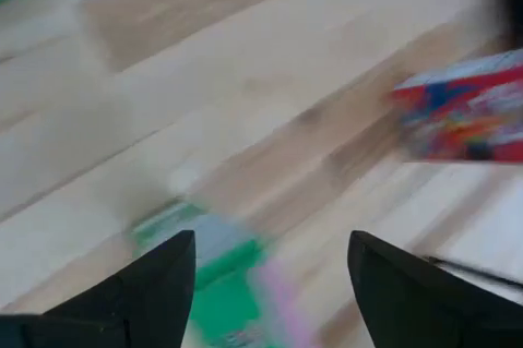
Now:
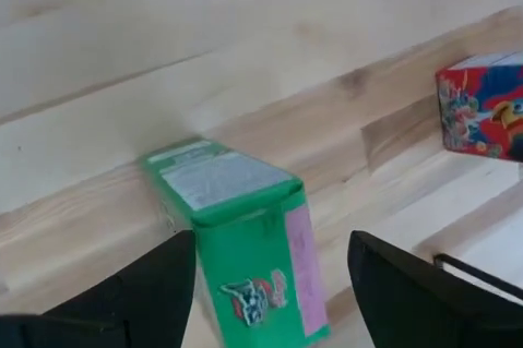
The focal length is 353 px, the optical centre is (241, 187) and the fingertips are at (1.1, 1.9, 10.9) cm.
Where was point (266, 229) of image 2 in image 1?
[240, 285]
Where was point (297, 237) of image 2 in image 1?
[267, 288]
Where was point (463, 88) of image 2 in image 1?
[413, 104]
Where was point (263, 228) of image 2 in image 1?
[237, 284]
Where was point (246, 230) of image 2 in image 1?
[224, 288]
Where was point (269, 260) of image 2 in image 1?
[243, 313]
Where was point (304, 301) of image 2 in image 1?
[282, 342]
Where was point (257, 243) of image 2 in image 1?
[233, 299]
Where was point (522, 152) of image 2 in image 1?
[474, 154]
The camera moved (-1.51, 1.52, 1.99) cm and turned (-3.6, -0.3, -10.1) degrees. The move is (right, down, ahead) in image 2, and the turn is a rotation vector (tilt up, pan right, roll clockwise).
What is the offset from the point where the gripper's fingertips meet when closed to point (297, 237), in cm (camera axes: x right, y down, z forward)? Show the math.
Match in image 1: (267, 288)
Lens distortion: small
Corrected for the turn = (267, 288) rotated by (3.6, 0.3, 10.1) degrees = (253, 268)
Parallax in x = 253 − 297 = -44 px
Pixels from centre = 253 − 241 = 12 px
Depth = (focal length × move right − pixels from centre × move ahead) / parallax = (353 × (-1.51) − 12 × 1.99) / (-44) = (-533.03 − 23.88) / (-44) = -556.91 / (-44) = 12.7 cm
Right of the camera = (x − centre x) × depth / focal length = (297 − 241) × 12.7 / 353 = 2.0 cm
Down from the camera = (y − centre y) × depth / focal length = (237 − 187) × 12.7 / 353 = 1.8 cm
From the fingertips = (right, down, depth) − fingertips = (2.0, 1.8, 12.7) − (1.1, 1.9, 10.9) = (0.9, -0.1, 1.8) cm
Between the fingers? no
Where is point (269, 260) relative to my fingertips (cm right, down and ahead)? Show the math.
Match in image 1: (243, 313)
Lens distortion: small
Corrected for the turn = (243, 313) rotated by (3.6, 0.3, 10.1) degrees = (225, 287)
Parallax in x = 225 − 269 = -44 px
Pixels from centre = 225 − 241 = -16 px
Depth = (focal length × move right − pixels from centre × move ahead) / parallax = (353 × (-1.51) − (-16) × 1.99) / (-44) = (-533.03 − (-31.84)) / (-44) = -501.19 / (-44) = 11.4 cm
Right of the camera = (x − centre x) × depth / focal length = (269 − 241) × 11.4 / 353 = 0.9 cm
Down from the camera = (y − centre y) × depth / focal length = (260 − 187) × 11.4 / 353 = 2.4 cm
From the fingertips = (right, down, depth) − fingertips = (0.9, 2.4, 11.4) − (1.1, 1.9, 10.9) = (-0.2, 0.5, 0.5) cm
Between the fingers? yes
